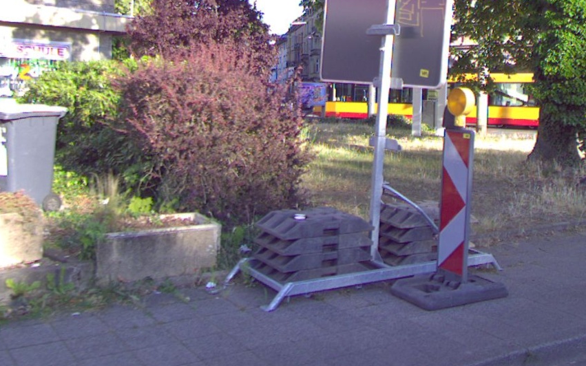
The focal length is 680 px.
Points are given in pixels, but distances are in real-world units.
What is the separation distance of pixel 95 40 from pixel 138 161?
2067 cm

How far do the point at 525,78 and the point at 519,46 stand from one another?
6.50m

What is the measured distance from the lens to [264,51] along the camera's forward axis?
42.0 feet

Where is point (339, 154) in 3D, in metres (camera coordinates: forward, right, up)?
(13.14, 0.88, 0.54)

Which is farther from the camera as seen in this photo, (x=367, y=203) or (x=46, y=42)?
(x=46, y=42)

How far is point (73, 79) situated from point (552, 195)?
643 centimetres

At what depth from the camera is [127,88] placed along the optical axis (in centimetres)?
673

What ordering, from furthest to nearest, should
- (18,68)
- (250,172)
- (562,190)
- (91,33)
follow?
(91,33)
(18,68)
(562,190)
(250,172)

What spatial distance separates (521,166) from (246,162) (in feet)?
19.7

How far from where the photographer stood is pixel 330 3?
19.5 ft

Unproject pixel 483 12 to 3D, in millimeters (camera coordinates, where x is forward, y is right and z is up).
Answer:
(15233, 4285, 3726)

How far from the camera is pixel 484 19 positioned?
17002 mm

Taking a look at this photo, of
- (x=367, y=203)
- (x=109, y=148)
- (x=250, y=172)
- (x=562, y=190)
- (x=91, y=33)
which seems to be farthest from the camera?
(x=91, y=33)

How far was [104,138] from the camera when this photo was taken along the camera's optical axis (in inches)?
323

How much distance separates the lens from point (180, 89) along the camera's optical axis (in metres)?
6.42

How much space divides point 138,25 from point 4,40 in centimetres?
1355

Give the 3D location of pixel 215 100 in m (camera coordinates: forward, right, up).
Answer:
(6.01, -0.69, 0.71)

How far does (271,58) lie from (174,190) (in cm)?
718

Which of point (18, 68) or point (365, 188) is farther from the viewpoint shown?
point (18, 68)

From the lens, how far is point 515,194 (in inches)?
340

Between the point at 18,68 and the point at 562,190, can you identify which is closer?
the point at 562,190

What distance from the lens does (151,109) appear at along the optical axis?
6307mm

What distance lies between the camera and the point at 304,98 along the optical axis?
21.6 ft
